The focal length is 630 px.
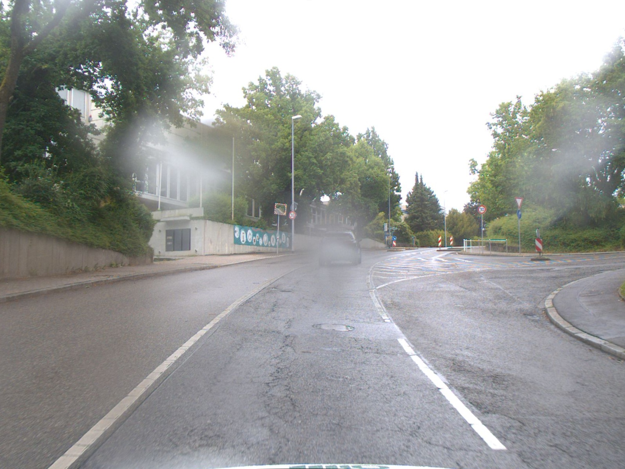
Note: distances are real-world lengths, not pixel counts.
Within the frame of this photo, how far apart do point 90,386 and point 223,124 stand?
51.8 meters

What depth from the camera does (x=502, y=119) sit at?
64294 mm

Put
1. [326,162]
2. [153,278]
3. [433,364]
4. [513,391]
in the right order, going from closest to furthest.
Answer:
[513,391]
[433,364]
[153,278]
[326,162]

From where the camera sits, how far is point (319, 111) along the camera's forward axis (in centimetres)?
5787

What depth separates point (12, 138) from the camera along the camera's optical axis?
71.9 feet

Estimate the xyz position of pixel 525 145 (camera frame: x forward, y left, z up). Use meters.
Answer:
(52.18, -17.58, 7.01)

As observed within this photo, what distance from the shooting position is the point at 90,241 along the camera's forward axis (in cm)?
2221

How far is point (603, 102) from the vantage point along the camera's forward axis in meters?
40.7

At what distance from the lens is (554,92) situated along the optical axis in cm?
4564

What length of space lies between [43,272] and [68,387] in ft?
45.9

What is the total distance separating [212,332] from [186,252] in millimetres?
36414

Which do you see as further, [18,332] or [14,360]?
[18,332]

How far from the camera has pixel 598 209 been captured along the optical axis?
132 feet

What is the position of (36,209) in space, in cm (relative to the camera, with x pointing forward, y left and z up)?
(1924, 845, 72)

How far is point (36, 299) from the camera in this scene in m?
13.9

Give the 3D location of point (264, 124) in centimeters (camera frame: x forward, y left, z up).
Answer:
(5298, 408, 879)

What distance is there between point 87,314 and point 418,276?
13.0 metres

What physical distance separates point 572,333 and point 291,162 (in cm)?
4610

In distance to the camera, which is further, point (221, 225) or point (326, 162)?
point (326, 162)

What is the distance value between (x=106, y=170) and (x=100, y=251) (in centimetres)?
331

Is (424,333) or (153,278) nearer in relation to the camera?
(424,333)

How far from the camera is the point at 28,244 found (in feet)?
59.3

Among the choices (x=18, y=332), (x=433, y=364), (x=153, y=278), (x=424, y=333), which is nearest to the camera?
(x=433, y=364)
